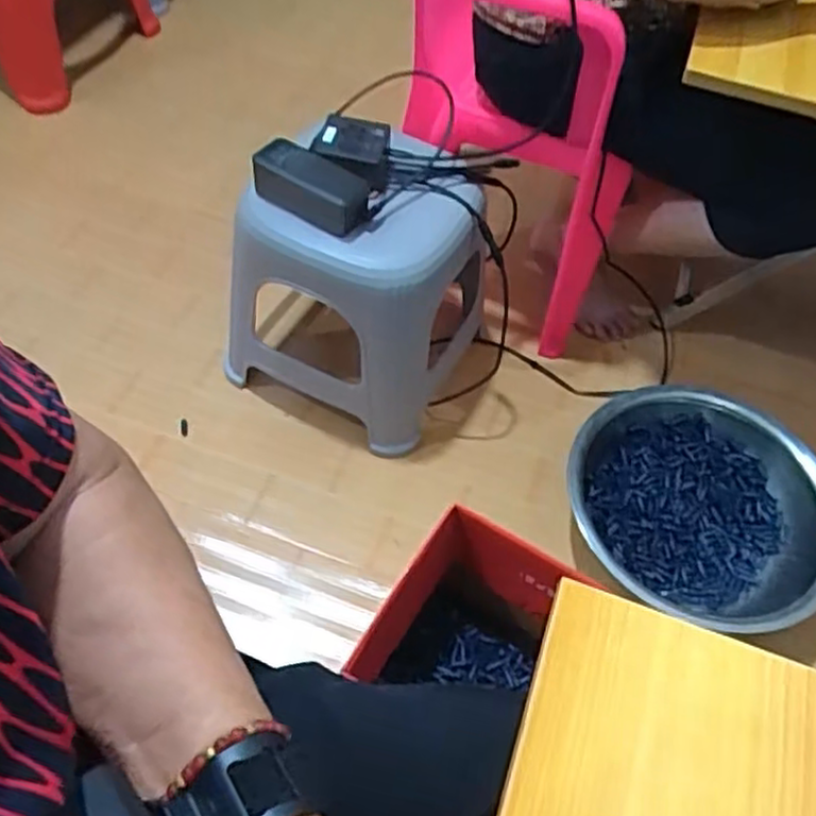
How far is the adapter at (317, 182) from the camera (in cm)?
84.5
